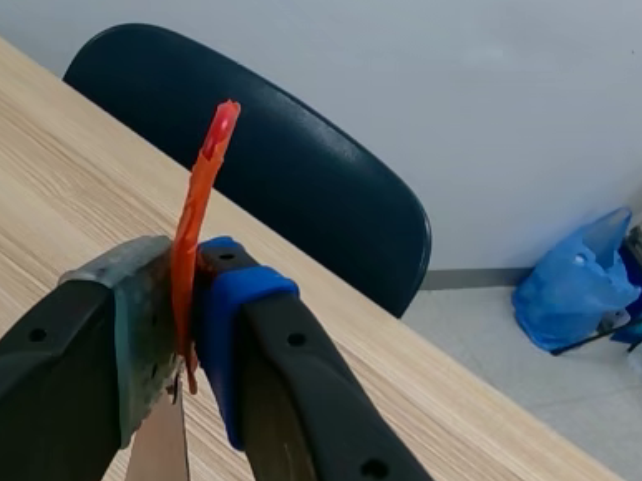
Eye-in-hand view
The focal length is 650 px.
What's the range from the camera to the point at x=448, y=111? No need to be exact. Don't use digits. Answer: one thousand three hundred seventy-six millimetres
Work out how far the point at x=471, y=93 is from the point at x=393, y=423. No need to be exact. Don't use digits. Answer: nine hundred eighty-one millimetres
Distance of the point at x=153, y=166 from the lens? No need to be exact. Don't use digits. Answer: six hundred twenty-five millimetres
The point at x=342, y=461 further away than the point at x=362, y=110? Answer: no
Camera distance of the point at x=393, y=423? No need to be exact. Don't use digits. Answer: five hundred eighteen millimetres
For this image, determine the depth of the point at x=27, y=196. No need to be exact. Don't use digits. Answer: five hundred twenty-six millimetres
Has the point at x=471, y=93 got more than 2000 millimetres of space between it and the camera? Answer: no
